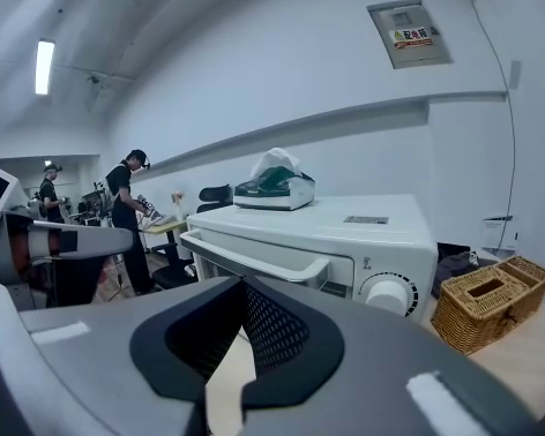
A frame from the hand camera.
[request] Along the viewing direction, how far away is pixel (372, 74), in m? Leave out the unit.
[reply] 0.816
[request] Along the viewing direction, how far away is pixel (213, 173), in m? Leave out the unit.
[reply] 1.659
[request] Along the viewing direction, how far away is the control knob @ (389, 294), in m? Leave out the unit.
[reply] 0.129
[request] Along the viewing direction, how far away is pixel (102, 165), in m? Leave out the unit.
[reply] 2.576
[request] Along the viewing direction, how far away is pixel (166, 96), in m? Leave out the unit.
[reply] 1.528
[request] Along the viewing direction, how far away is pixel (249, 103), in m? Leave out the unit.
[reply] 1.181
